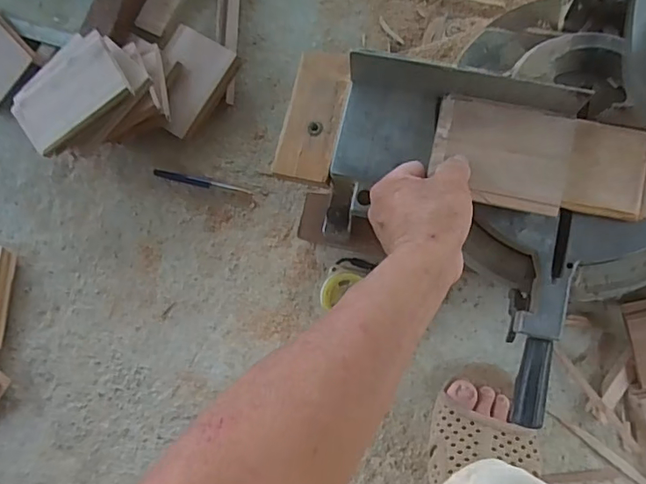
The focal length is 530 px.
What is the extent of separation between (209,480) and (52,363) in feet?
1.53

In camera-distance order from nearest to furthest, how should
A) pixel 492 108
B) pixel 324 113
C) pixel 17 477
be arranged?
pixel 492 108 < pixel 324 113 < pixel 17 477

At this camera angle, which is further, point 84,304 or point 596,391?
point 84,304

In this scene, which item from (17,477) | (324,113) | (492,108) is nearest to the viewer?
(492,108)

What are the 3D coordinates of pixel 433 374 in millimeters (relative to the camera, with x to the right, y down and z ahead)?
(122, 147, 579)

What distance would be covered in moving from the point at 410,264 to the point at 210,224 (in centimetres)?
33.2

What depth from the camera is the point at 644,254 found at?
493 mm

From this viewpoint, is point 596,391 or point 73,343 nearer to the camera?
point 596,391

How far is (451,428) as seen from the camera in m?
0.53

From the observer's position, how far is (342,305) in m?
0.35

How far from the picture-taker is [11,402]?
0.63m

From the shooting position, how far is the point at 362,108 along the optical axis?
0.52 m

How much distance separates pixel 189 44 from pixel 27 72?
20.3 centimetres

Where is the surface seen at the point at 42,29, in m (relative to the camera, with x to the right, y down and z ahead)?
(-0.354, -0.269, 0.675)

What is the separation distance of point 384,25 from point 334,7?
6.7 centimetres

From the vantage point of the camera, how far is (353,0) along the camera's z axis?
0.65 m

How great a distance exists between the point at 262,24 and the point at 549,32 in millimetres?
342

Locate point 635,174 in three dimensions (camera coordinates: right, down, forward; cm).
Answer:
(28.5, -6.2, 46.9)

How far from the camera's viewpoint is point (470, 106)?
1.591ft

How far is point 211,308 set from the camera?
620 mm

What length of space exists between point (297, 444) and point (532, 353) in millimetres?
288

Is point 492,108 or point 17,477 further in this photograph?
point 17,477

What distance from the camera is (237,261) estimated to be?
623mm
